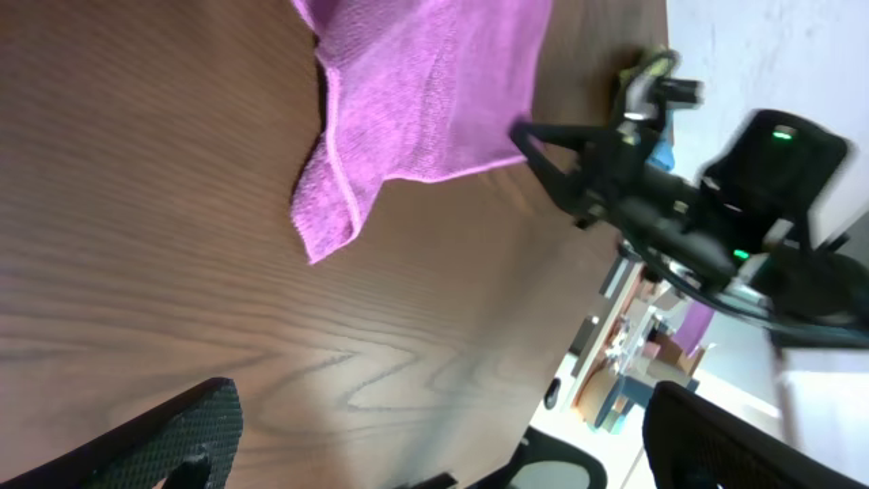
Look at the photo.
TCP to the purple cloth at (x=429, y=60) along tool axis: 0.24 metres.
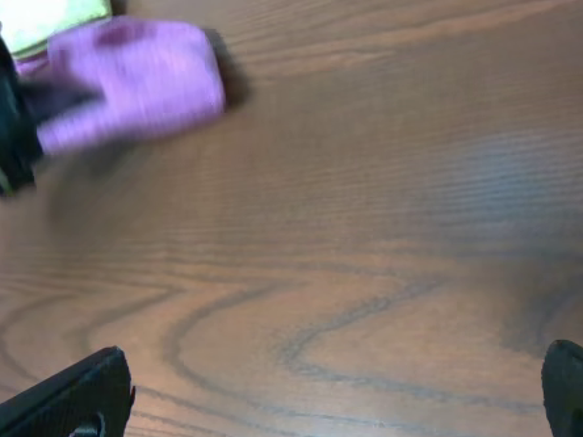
TCP to the purple cloth at (x=142, y=61) along tool axis: 0.30 metres.
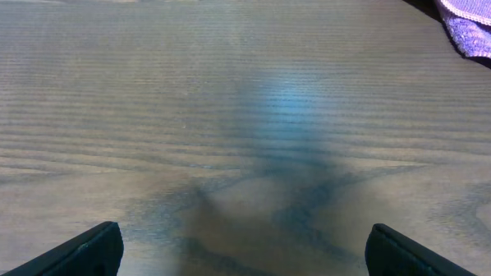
TCP to the purple cloth at (x=470, y=11) along tool axis: 0.18 metres.
